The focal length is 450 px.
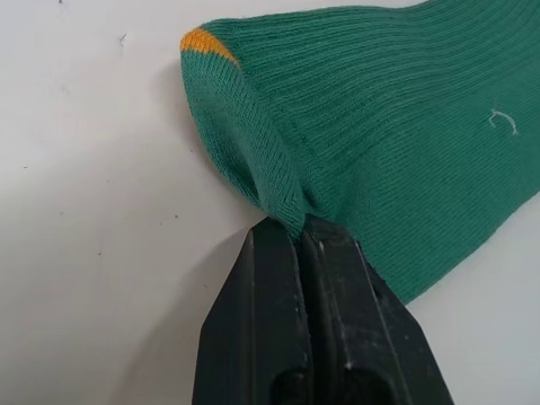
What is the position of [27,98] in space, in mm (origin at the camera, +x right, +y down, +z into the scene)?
(-55, -23, 97)

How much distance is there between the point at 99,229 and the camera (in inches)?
3.64

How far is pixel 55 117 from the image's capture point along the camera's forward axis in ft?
0.32

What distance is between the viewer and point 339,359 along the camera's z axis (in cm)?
6.0

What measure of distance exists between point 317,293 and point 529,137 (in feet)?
0.37

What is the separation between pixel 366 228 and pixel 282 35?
2.09 inches

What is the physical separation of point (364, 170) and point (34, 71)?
0.268 ft

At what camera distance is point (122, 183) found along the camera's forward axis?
98mm

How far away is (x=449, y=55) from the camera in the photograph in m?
0.14

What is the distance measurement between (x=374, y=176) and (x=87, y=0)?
0.283 feet

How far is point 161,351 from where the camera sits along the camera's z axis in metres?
0.09

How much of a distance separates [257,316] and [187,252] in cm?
3.8

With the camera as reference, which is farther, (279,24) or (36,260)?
(279,24)

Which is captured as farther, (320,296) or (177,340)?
(177,340)

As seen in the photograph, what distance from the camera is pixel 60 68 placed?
4.03 inches

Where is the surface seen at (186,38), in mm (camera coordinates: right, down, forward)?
(-18, -35, 93)

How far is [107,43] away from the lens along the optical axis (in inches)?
4.29

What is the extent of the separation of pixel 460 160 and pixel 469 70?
3.7 cm

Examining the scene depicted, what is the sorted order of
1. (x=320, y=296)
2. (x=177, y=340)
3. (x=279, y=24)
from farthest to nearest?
(x=279, y=24) → (x=177, y=340) → (x=320, y=296)

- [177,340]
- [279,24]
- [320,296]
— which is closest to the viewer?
[320,296]

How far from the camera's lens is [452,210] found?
0.386ft

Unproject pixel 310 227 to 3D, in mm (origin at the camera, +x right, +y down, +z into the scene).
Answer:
(8, 5, 84)
